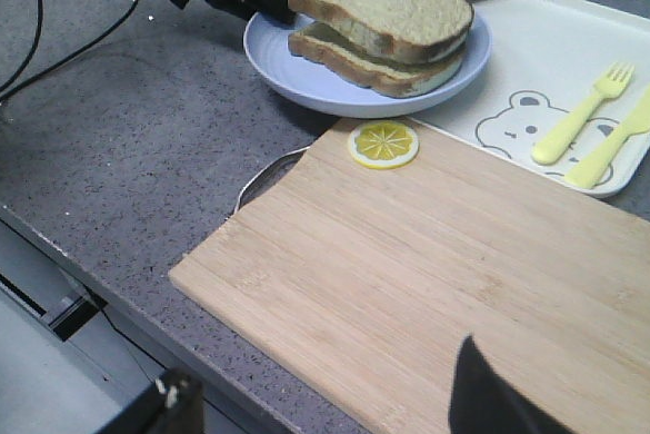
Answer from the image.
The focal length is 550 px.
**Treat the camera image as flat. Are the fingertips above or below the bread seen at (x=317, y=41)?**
below

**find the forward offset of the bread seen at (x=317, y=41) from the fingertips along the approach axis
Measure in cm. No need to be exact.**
approx. 44 cm

